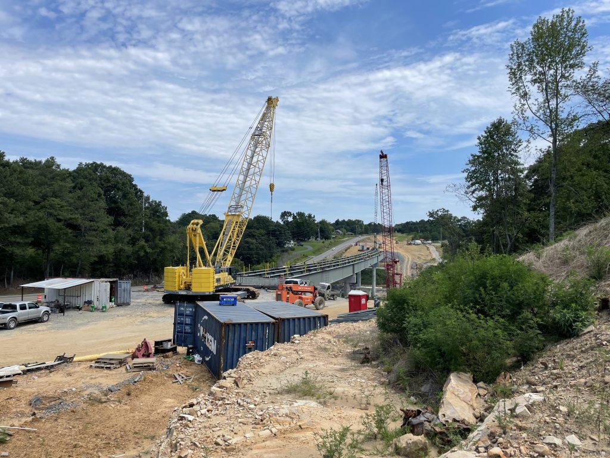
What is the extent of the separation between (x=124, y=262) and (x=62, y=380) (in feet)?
149

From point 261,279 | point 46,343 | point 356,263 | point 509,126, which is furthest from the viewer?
point 356,263

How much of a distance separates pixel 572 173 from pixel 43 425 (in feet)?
85.7

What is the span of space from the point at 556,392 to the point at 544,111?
1921cm

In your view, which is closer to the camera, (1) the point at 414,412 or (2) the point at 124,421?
(1) the point at 414,412

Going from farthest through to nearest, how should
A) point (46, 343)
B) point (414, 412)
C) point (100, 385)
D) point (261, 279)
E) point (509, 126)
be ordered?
1. point (261, 279)
2. point (509, 126)
3. point (46, 343)
4. point (100, 385)
5. point (414, 412)

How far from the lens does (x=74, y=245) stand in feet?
150

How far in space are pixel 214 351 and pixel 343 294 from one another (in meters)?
41.5

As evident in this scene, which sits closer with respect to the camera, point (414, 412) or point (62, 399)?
point (414, 412)

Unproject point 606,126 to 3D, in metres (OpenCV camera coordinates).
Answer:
(15.26, -5.20, 20.50)

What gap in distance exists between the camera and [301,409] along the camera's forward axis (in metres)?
8.55

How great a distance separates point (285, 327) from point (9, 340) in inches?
638

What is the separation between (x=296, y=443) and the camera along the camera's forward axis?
695 cm

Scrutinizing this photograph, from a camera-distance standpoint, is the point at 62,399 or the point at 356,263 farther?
the point at 356,263

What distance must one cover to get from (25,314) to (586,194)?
32.9 m

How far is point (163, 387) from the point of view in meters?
14.1

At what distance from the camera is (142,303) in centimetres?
3753

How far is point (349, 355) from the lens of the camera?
13.6m

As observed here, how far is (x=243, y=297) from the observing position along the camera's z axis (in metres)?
38.8

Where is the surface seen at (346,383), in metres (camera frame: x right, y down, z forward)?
(1.08, 3.98, 10.45)

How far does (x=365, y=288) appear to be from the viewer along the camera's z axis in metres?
62.7

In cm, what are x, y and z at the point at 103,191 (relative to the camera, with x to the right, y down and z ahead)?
(-3206, -601, 6444)

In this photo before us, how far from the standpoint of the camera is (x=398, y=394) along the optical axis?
945 cm
